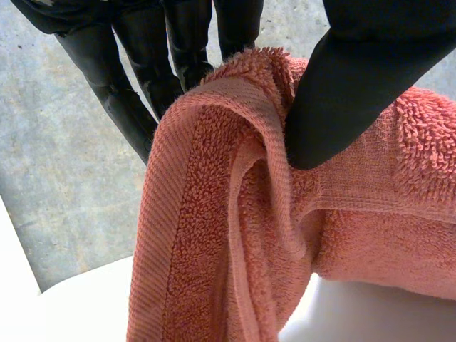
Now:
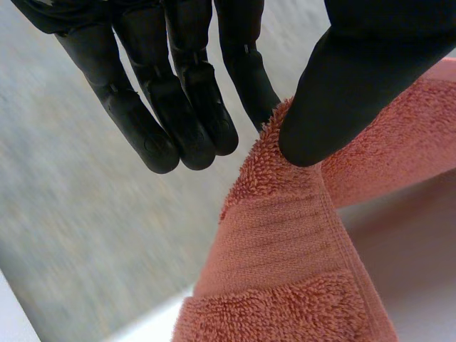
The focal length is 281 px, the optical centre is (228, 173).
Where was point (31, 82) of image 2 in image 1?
[48, 38]
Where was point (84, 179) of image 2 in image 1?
[83, 136]
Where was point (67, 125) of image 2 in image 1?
[75, 84]
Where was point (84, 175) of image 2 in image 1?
[84, 132]
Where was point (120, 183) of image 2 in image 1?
[115, 145]
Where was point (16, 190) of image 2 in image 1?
[22, 134]
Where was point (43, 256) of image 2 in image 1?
[39, 195]
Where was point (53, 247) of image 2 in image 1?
[48, 189]
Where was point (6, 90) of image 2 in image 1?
[24, 42]
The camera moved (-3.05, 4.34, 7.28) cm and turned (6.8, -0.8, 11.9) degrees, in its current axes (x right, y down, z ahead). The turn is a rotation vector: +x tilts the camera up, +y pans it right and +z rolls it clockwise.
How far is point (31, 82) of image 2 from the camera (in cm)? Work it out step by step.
Match in image 1: (48, 38)
Lens distortion: small
Without the rotation = (48, 38) rotated by (-6.8, 0.8, -11.9) degrees = (41, 115)
Disparity in y = 115 - 82 = 33 px
Pixels from centre = 115 - 173 = -58 px
Depth = (focal length · move down - pixels from centre · move ahead) / disparity = (281 · 4.34 - (-58) · 7.28) / 33 = (1219.54 - (-422.24)) / 33 = 1641.78 / 33 = 49.8 cm
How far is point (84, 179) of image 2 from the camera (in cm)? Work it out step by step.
Match in image 1: (83, 136)
Lens distortion: small
Without the rotation = (83, 136) rotated by (-6.8, 0.8, -11.9) degrees = (87, 199)
Disparity in y = 199 - 179 = 20 px
Pixels from centre = 199 - 173 = 26 px
Depth = (focal length · move down - pixels from centre · move ahead) / disparity = (281 · 4.34 - 26 · 7.28) / 20 = (1219.54 - 189.28) / 20 = 1030.26 / 20 = 51.5 cm
